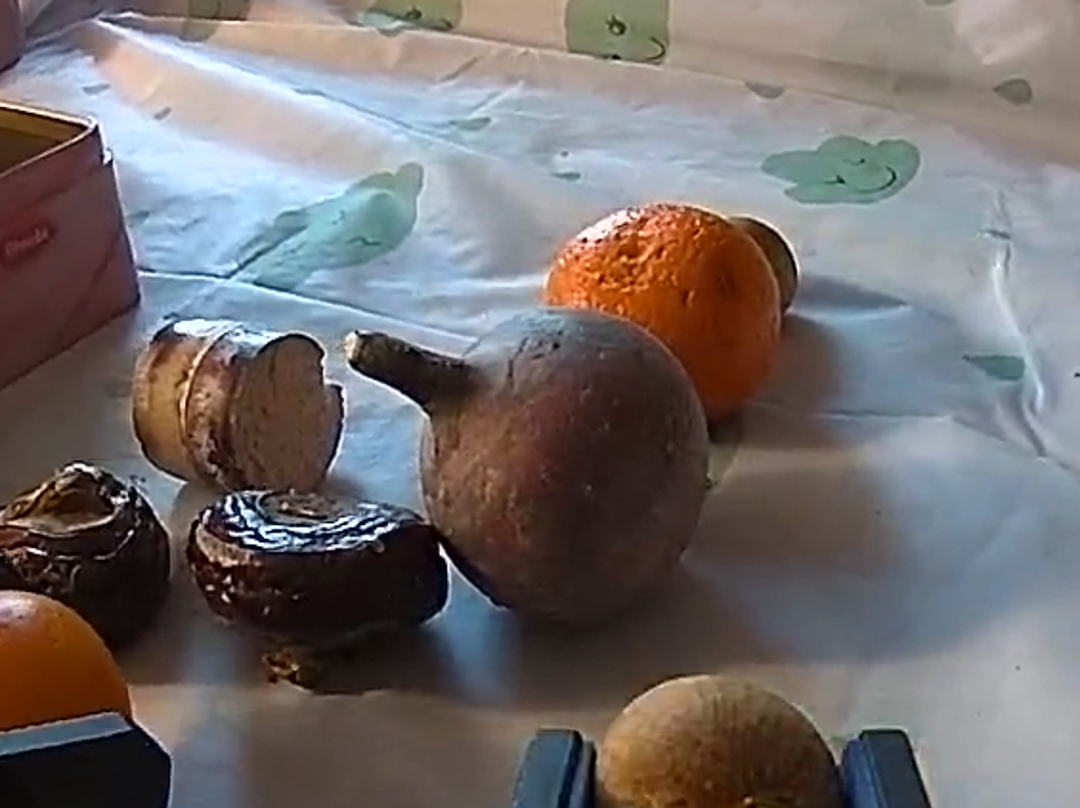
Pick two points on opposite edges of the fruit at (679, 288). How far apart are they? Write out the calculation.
Actual size ≈ 4.5 cm
Opposite edges: (591, 225), (776, 358)
Apparent size = √((776 - 591)² + (358 - 225)²) = 228 px
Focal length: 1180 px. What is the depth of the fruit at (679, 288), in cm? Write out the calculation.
Distance = focal length × actual size / apparent size = 1180 × 4.5 / 228 = 23.3 cm
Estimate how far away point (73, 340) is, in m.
0.263
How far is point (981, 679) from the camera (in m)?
0.177
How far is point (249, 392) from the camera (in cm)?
19.8
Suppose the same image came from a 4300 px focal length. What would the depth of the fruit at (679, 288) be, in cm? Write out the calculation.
Distance = focal length × actual size / apparent size = 4300 × 4.5 / 228 = 84.9 cm
